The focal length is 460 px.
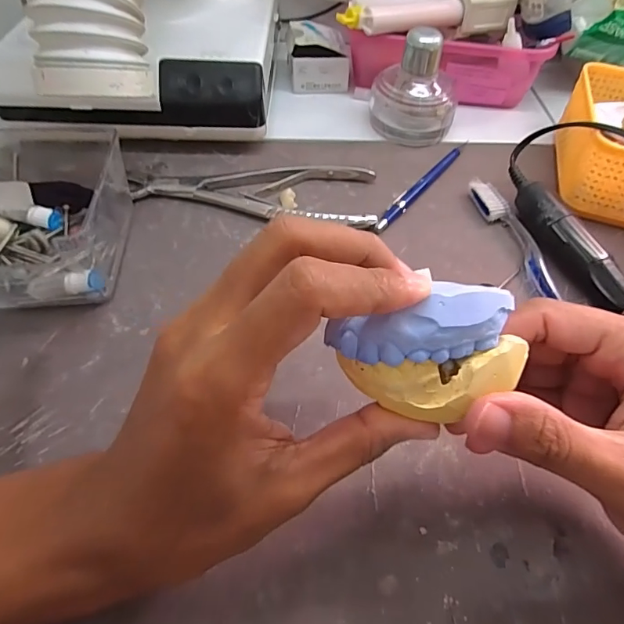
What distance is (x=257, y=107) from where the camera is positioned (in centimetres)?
33.7

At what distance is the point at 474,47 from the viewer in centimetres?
37.8

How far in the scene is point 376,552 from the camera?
0.212 m

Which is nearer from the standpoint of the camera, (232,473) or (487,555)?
(232,473)

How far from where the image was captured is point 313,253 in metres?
0.150

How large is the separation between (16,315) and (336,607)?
0.742ft

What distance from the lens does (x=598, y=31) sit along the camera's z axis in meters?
0.370

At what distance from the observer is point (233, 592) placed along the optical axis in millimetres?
206

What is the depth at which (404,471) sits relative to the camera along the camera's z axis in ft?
0.755

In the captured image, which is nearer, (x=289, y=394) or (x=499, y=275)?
(x=289, y=394)

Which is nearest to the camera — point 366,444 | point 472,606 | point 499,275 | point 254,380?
point 254,380

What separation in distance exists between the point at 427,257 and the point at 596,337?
0.507ft

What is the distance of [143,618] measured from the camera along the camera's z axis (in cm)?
20.2

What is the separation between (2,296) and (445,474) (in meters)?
0.258

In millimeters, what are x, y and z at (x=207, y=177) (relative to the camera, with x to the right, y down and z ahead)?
(-77, -102, 345)

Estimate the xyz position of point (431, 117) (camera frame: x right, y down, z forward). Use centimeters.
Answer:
(10.5, -17.1, 38.0)

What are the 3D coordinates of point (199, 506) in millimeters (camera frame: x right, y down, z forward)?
(-34, 58, 156)

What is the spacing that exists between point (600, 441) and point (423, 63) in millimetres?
311

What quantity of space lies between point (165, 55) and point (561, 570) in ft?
1.269

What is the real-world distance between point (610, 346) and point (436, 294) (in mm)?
69

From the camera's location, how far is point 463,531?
216 millimetres

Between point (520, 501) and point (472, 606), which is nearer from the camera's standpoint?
point (472, 606)

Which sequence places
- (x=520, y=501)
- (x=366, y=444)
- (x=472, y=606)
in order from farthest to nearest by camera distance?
(x=520, y=501)
(x=472, y=606)
(x=366, y=444)
